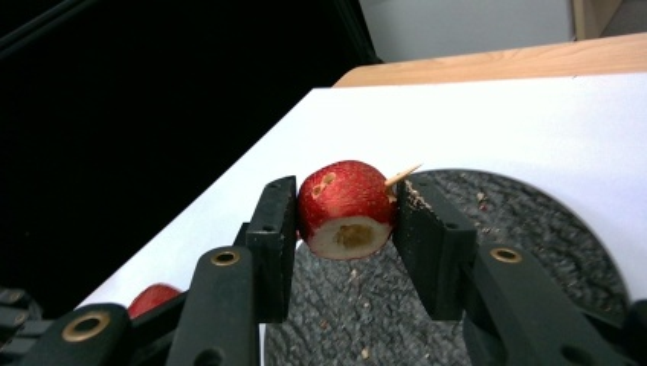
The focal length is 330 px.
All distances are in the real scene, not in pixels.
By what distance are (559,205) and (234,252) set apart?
197 millimetres

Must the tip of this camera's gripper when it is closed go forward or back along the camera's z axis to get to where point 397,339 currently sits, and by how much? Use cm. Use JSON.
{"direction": "forward", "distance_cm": 8.6}

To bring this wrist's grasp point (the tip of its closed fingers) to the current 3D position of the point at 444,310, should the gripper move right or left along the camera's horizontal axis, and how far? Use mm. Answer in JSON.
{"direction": "right", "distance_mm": 20}

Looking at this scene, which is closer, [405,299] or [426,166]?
[405,299]

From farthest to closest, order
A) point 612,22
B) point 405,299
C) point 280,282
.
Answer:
point 612,22 > point 405,299 > point 280,282

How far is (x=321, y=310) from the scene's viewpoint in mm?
239

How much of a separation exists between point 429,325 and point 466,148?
17.0cm

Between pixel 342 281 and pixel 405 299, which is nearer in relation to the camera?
pixel 405 299

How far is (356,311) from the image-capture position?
8.92 inches

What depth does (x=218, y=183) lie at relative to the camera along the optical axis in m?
0.545

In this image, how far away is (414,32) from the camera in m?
1.560

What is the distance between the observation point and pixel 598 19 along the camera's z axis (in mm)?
1214

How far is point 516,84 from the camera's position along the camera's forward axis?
328 mm

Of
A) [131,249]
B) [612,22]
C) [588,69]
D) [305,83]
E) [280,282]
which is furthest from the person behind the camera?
[612,22]

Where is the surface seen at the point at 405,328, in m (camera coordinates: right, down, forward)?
(0.050, 0.089, 0.201)

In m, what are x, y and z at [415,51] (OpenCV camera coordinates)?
(0.455, -0.645, 1.620)

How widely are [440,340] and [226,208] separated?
34.7 cm

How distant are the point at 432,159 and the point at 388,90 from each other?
7.39 inches

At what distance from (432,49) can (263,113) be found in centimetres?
94.8

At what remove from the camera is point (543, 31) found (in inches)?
48.81

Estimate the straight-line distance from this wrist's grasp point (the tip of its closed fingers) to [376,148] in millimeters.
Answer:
274

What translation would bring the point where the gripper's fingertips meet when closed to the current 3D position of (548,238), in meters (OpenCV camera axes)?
(0.118, 0.025, 0.073)

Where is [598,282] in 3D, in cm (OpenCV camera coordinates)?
(13.1, 4.8, 15.6)

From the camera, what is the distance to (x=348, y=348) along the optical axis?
8.24 inches

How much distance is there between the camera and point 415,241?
86 millimetres

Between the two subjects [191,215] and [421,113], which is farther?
[191,215]

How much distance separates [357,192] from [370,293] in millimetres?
163
